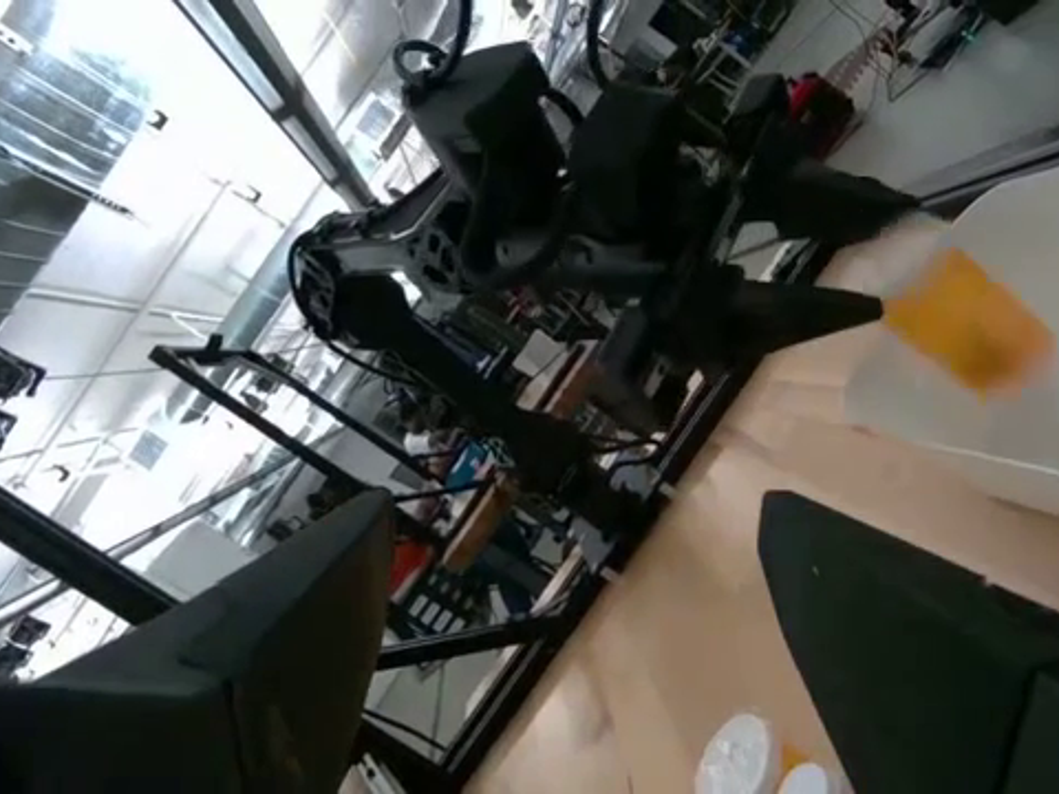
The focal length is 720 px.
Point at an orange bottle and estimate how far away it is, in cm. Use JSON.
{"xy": [965, 320], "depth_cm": 31.1}
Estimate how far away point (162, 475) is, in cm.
464.9
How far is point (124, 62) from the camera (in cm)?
274.5
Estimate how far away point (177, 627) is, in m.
0.062
